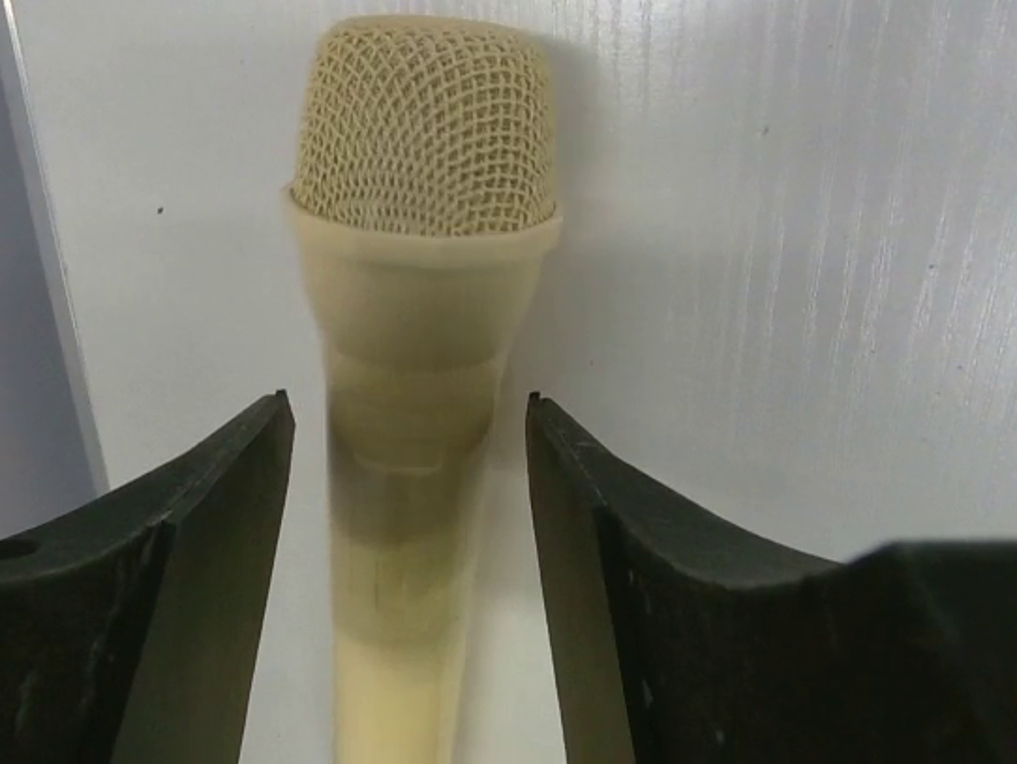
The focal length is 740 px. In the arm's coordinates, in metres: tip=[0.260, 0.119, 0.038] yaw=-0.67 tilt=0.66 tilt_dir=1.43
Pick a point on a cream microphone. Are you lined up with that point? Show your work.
Cream microphone: pixel (421, 199)
Going straight down, the gripper lands at: (408, 414)
Offset right in the picture ≈ 0.010 m
Offset up in the picture ≈ 0.046 m
Picture right, in the arm's axes = (cos(yaw), sin(yaw)) = (cos(-0.67), sin(-0.67)) = (0.784, -0.621)
Picture up, in the arm's axes = (-sin(yaw), cos(yaw)) = (0.621, 0.784)
Move = offset right × picture right + offset up × picture up = 0.010 × (0.784, -0.621) + 0.046 × (0.621, 0.784) = (0.036, 0.030) m
Goal = tip + move = (0.260, 0.119) + (0.036, 0.030) = (0.296, 0.149) m
Length of the move = √(0.036² + 0.030²) = 0.047 m
Lined up (within 0.02 m)? 0.047 ≥ 0.02, so no
